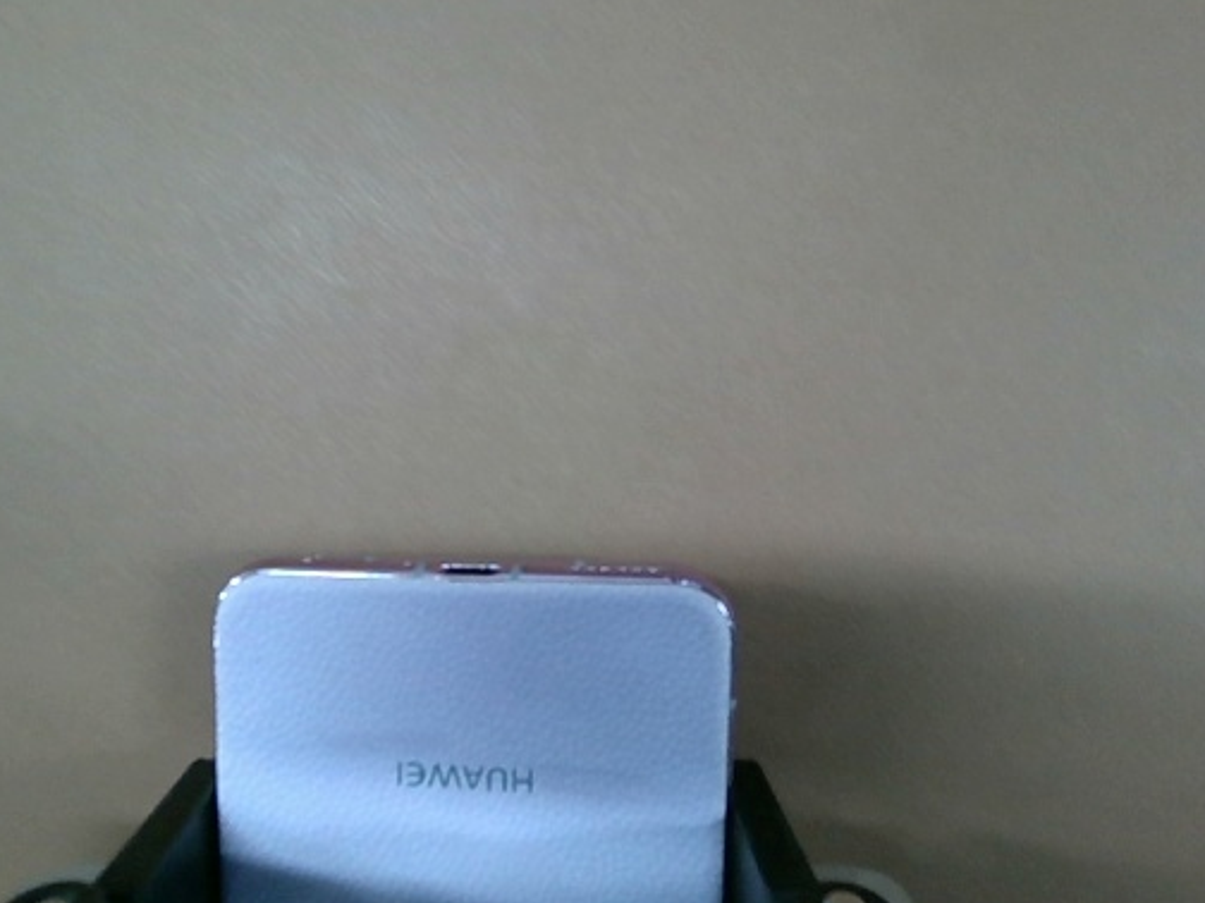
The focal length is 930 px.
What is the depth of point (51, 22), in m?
0.16
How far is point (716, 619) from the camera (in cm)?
12.7
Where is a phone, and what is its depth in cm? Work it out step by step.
Location: (474, 753)
Edges: (218, 782), (725, 782)
Size in pixels = 725 - 218 = 507 px
Actual size ≈ 7.1 cm
Distance from the camera = focal length × actual size / size in pixels = 930 × 7.1 / 507 = 13.0 cm
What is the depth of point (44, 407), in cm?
15.7
